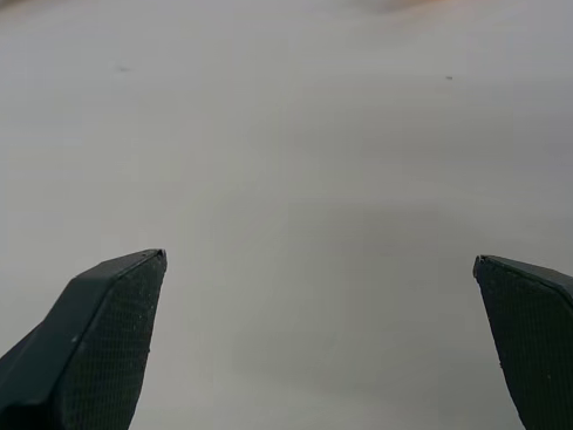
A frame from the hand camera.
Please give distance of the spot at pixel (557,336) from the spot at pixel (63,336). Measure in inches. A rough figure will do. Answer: I'd say 3 in.
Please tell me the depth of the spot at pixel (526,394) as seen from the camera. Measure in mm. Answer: 80 mm or so.
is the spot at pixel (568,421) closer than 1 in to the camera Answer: nope
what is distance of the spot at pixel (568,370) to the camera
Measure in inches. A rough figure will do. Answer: 3 in or so.
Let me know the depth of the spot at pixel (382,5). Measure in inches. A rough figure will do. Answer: Estimated at 12 in.
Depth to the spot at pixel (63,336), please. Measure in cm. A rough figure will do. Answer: 6 cm or so.
